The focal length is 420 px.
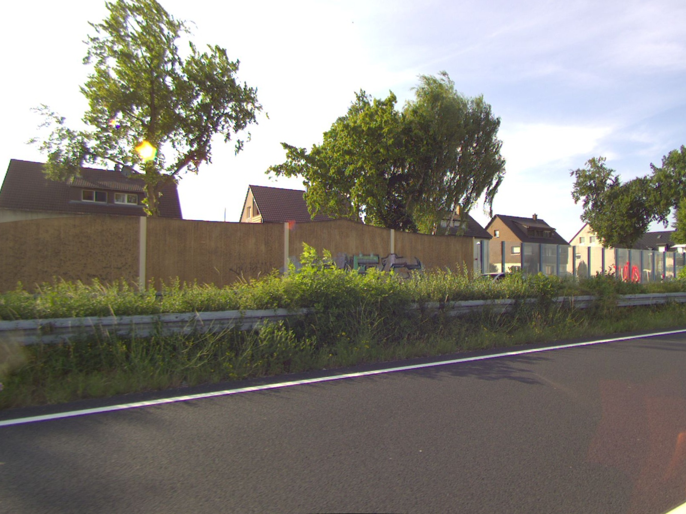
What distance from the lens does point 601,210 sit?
46.2m

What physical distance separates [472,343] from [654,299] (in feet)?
28.1

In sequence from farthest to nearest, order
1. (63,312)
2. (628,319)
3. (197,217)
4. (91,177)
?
(91,177) > (197,217) > (628,319) > (63,312)

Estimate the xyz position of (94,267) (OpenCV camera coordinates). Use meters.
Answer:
(-9.35, 0.39, 16.27)

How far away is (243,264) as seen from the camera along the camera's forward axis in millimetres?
18956

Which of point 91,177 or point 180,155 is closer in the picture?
point 180,155

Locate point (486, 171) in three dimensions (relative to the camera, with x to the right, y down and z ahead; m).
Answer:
(11.03, -6.34, 32.01)

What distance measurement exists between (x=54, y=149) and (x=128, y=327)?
67.0 feet

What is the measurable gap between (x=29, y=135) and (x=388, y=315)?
22087mm

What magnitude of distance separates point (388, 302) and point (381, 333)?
1.84ft

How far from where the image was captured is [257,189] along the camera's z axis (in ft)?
147

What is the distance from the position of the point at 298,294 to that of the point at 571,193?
49775 mm

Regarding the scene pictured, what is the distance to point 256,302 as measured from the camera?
6651mm

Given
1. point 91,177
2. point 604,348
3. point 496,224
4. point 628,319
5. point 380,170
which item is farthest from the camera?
point 496,224

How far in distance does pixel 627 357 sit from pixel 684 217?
58.6 meters

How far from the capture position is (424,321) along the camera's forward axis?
26.0 feet

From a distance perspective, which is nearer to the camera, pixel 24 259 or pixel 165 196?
pixel 24 259

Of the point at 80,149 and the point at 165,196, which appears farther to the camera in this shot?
the point at 165,196

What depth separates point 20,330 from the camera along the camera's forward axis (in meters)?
5.21

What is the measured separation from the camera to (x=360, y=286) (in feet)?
25.4

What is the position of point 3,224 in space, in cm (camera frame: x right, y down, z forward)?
(-1170, -108, 1499)

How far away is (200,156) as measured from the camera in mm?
19789

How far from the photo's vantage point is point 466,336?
7.71m
